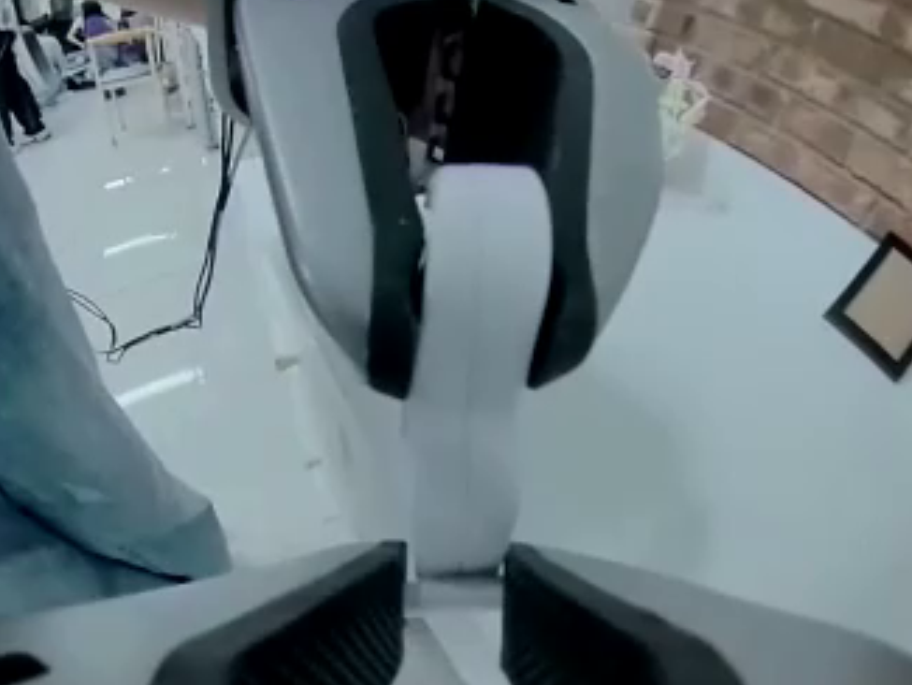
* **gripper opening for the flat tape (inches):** 0.9
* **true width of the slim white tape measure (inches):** 0.9
